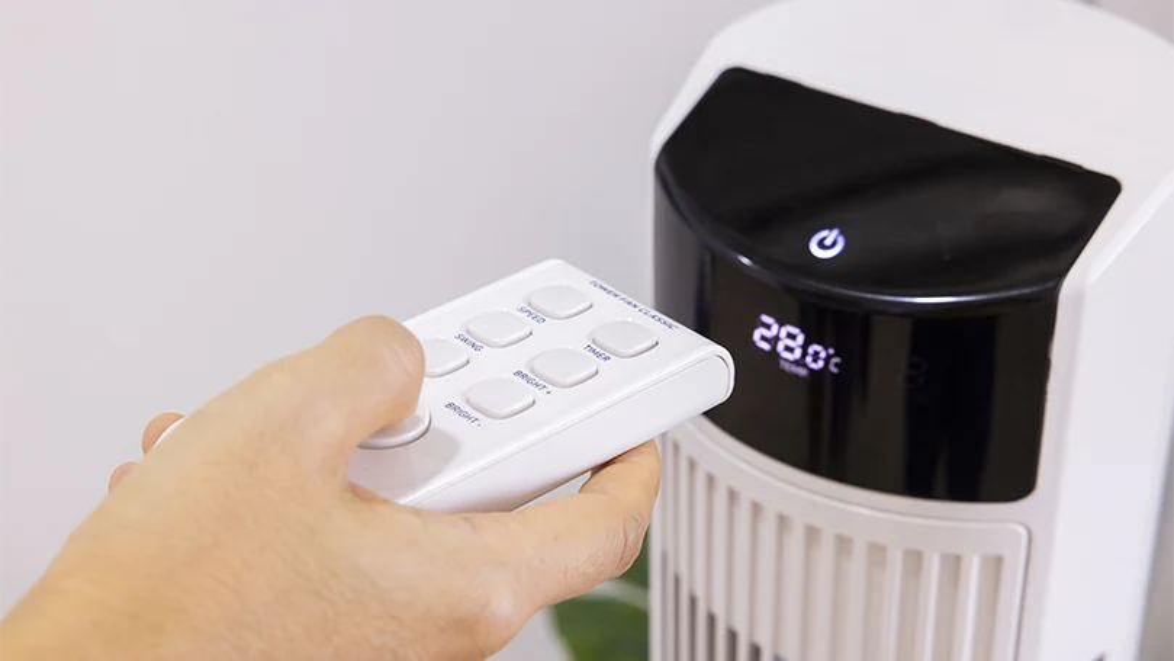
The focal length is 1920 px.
How far away does the remote control button located at (401,432) sit from the point where this was shot in m? Format: JSON Answer: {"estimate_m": 0.40}
Estimate how far from the lens the white remote control is. (in m) Format: JSON Answer: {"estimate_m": 0.42}
Of pixel (973,452) and pixel (23,410), which sits deeper in the scene? Format: JSON Answer: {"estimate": "pixel (23,410)"}
i need the depth for pixel (375,392)
(in m) Format: JSON Answer: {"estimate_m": 0.38}
